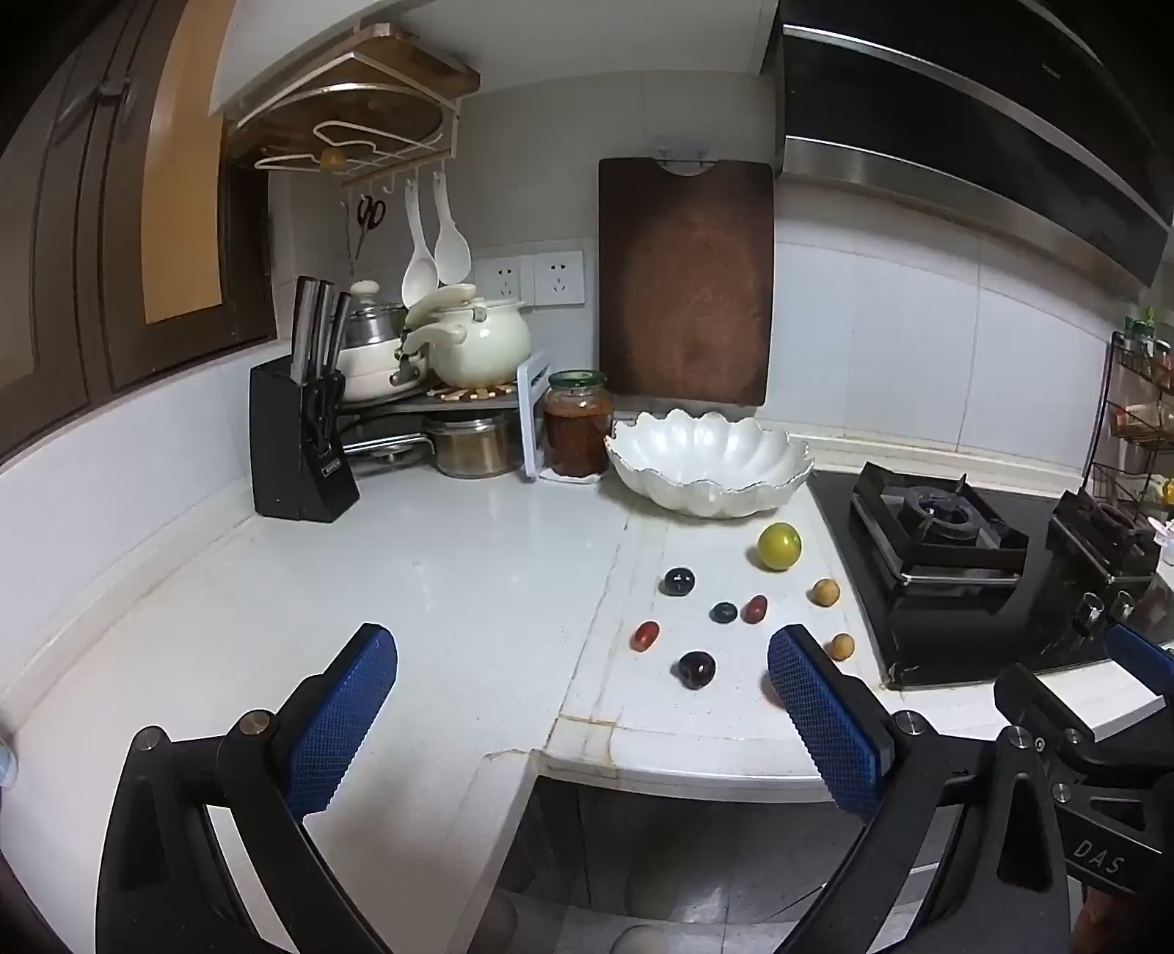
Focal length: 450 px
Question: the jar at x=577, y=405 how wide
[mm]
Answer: Best guess: 93 millimetres.

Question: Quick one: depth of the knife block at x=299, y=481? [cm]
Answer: About 53.2 centimetres from the camera.

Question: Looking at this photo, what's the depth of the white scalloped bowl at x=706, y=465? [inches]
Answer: Its depth is about 26.4 inches.

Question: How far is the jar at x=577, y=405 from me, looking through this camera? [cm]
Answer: The jar at x=577, y=405 sits about 61.3 centimetres away.

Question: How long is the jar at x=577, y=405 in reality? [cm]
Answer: close to 15.3 centimetres

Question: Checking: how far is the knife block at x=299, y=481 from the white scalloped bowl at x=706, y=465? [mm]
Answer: 595 millimetres

